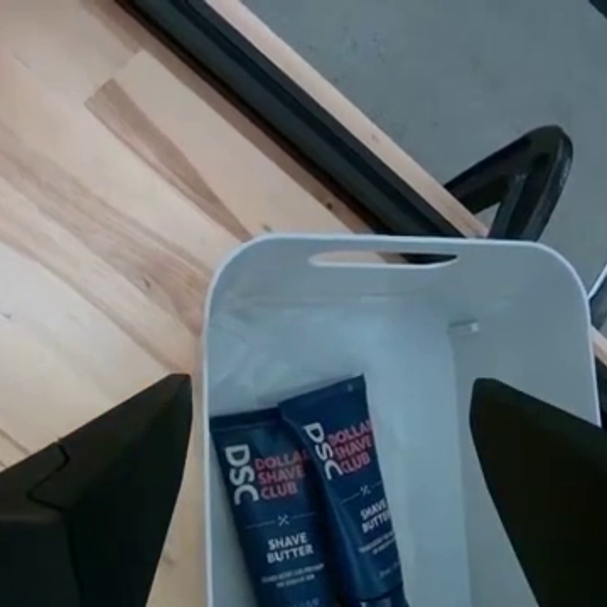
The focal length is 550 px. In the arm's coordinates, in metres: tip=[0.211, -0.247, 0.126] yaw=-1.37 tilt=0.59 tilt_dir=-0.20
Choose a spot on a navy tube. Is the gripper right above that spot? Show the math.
Navy tube: pixel (258, 452)
Going straight down, the gripper lands at: (225, 403)
Gap right in the image ~ 0.014 m
Gap up in the image ~ -0.021 m
Image right, in the arm's axes = (cos(yaw), sin(yaw)) = (cos(-1.37), sin(-1.37)) = (0.199, -0.980)
Image up, in the arm's axes = (-sin(yaw), cos(yaw)) = (0.980, 0.199)
Move = gap right * image right + gap up * image up = 0.014 * (0.199, -0.980) + (-0.021) * (0.980, 0.199) = (-0.018, -0.018) m
New position = tip + move = (0.211, -0.247) + (-0.018, -0.018) = (0.193, -0.265) m
Length of the move = sqrt((-0.018)**2 + (-0.018)**2) = 0.025 m
Lined up (within 0.02 m)? 0.025 >= 0.02, so no
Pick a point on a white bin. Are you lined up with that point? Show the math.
White bin: pixel (316, 321)
Going straight down, the gripper lands at: (225, 403)
Gap right in the image ~ 0.041 m
Gap up in the image ~ 0.038 m
Image right, in the arm's axes = (cos(yaw), sin(yaw)) = (cos(-1.37), sin(-1.37)) = (0.199, -0.980)
Image up, in the arm's axes = (-sin(yaw), cos(yaw)) = (0.980, 0.199)
Move = gap right * image right + gap up * image up = 0.041 * (0.199, -0.980) + 0.038 * (0.980, 0.199) = (0.045, -0.033) m
New position = tip + move = (0.211, -0.247) + (0.045, -0.033) = (0.256, -0.280) m
Length of the move = sqrt(0.045**2 + (-0.033)**2) = 0.056 m
Lined up (within 0.02 m)? 0.056 >= 0.02, so no
